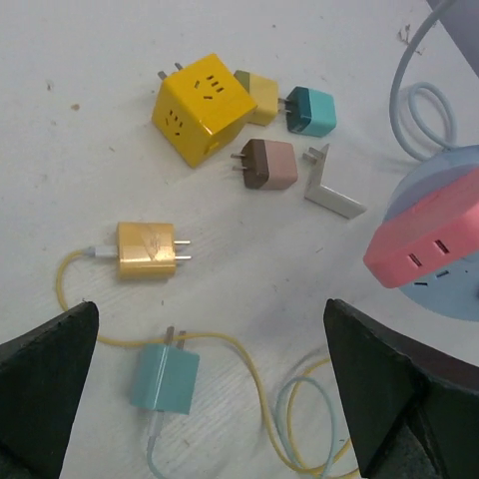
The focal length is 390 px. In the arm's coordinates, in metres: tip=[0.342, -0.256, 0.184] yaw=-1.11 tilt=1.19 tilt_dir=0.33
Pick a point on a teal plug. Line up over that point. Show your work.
Teal plug: pixel (169, 368)
Going straight down, the gripper lands at: (154, 340)
Offset right in the image ≈ 0.008 m
Offset up in the image ≈ -0.021 m
Image right, in the arm's axes = (cos(yaw), sin(yaw)) = (cos(-1.11), sin(-1.11)) = (0.445, -0.896)
Image up, in the arm's axes = (-sin(yaw), cos(yaw)) = (0.896, 0.445)
Move = offset right * image right + offset up * image up = 0.008 * (0.445, -0.896) + (-0.021) * (0.896, 0.445) = (-0.015, -0.017) m
Goal = tip + move = (0.342, -0.256) + (-0.015, -0.017) = (0.327, -0.273) m
Distance to move = sqrt((-0.015)^2 + (-0.017)^2) = 0.023 m
Lined up already (within 0.02 m)? 0.023 >= 0.02, so no
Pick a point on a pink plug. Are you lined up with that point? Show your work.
Pink plug: pixel (465, 215)
Going straight down, the gripper lands at: (154, 340)
Offset right in the image ≈ 0.092 m
Offset up in the image ≈ 0.034 m
Image right, in the arm's axes = (cos(yaw), sin(yaw)) = (cos(-1.11), sin(-1.11)) = (0.445, -0.896)
Image up, in the arm's axes = (-sin(yaw), cos(yaw)) = (0.896, 0.445)
Move = offset right * image right + offset up * image up = 0.092 * (0.445, -0.896) + 0.034 * (0.896, 0.445) = (0.071, -0.067) m
Goal = tip + move = (0.342, -0.256) + (0.071, -0.067) = (0.413, -0.323) m
Distance to move = sqrt(0.071^2 + (-0.067)^2) = 0.098 m
Lined up (within 0.02 m)? 0.098 >= 0.02, so no
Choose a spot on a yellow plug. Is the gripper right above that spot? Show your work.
Yellow plug: pixel (204, 107)
Going straight down, the gripper lands at: (154, 340)
Offset right in the image ≈ 0.020 m
Offset up in the image ≈ 0.173 m
Image right, in the arm's axes = (cos(yaw), sin(yaw)) = (cos(-1.11), sin(-1.11)) = (0.445, -0.896)
Image up, in the arm's axes = (-sin(yaw), cos(yaw)) = (0.896, 0.445)
Move = offset right * image right + offset up * image up = 0.020 * (0.445, -0.896) + 0.173 * (0.896, 0.445) = (0.164, 0.059) m
Goal = tip + move = (0.342, -0.256) + (0.164, 0.059) = (0.506, -0.197) m
Distance to move = sqrt(0.164^2 + 0.059^2) = 0.174 m
Lined up (within 0.02 m)? 0.174 >= 0.02, so no
